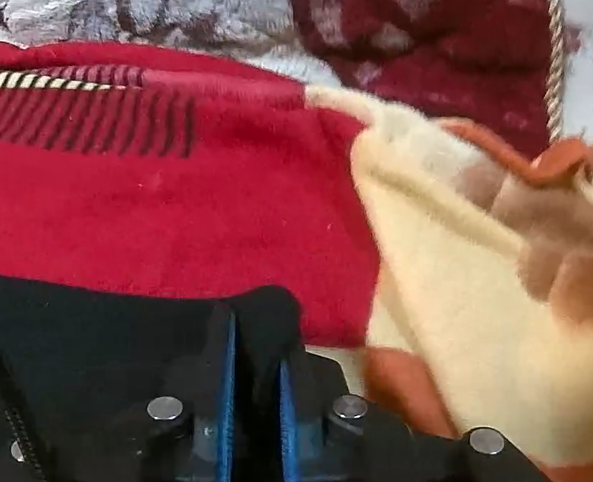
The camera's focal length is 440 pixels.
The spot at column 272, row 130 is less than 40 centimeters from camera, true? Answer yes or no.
Yes
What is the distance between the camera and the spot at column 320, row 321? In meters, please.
~0.149 meters
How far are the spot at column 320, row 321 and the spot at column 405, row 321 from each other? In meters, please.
~0.029 meters
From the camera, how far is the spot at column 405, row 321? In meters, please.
~0.145 meters
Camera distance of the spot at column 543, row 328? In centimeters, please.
~15.0 centimeters
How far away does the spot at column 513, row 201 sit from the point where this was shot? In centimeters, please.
~16.4 centimeters
